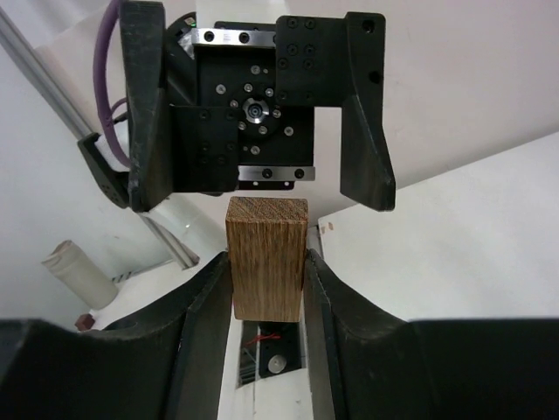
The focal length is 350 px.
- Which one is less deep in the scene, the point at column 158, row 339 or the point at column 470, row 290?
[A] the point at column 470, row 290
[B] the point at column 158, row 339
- B
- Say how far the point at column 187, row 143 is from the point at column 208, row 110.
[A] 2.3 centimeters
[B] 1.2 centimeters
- A
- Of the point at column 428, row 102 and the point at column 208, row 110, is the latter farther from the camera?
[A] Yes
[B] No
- B
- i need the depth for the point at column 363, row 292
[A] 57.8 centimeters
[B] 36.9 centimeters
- A
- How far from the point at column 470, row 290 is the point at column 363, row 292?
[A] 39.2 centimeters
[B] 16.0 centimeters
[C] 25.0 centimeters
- B
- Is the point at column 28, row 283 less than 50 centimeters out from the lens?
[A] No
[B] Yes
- A
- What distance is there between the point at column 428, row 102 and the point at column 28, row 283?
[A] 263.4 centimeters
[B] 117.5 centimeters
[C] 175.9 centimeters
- B
